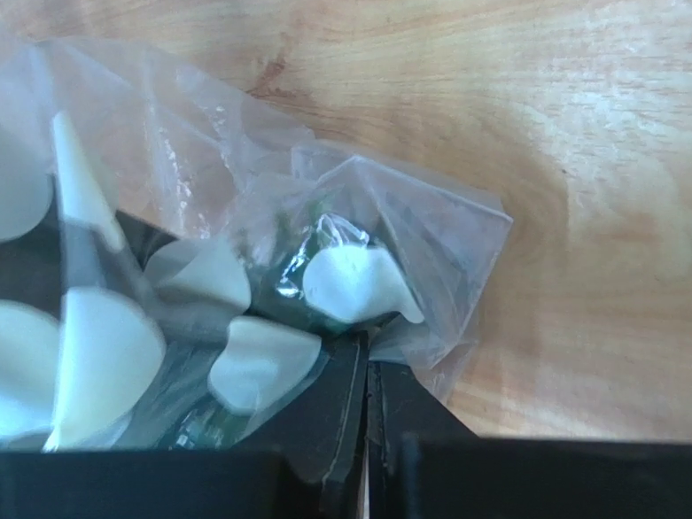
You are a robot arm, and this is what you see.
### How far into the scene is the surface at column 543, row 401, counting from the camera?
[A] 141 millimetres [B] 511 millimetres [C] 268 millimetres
A

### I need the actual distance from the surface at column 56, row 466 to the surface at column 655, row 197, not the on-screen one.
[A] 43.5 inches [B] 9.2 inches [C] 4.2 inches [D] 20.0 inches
C

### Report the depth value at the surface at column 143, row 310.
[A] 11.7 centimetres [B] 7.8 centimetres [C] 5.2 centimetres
A

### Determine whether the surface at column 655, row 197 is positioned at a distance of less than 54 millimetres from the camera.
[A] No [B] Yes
A

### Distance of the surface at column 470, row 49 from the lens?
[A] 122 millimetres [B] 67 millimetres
A

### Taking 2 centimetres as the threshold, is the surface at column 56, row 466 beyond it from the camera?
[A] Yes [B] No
A

